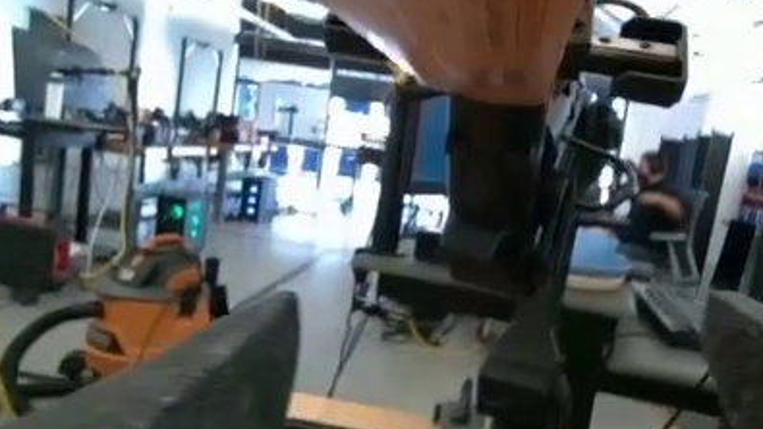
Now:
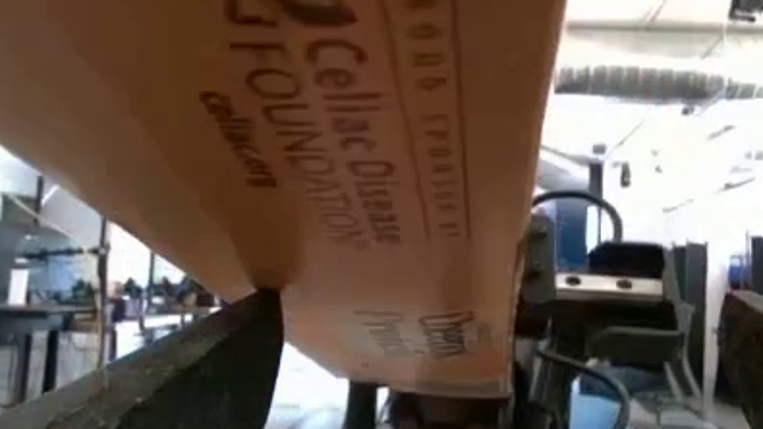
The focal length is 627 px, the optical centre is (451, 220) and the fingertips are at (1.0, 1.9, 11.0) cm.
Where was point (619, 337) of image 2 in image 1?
[634, 78]
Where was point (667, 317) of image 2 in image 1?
[674, 71]
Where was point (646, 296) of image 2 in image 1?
[661, 56]
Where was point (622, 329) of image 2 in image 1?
[638, 73]
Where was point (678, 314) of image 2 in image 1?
[684, 70]
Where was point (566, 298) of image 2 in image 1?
[598, 54]
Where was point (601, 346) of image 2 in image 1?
[619, 86]
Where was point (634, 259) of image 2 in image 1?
[657, 30]
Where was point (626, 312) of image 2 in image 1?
[640, 73]
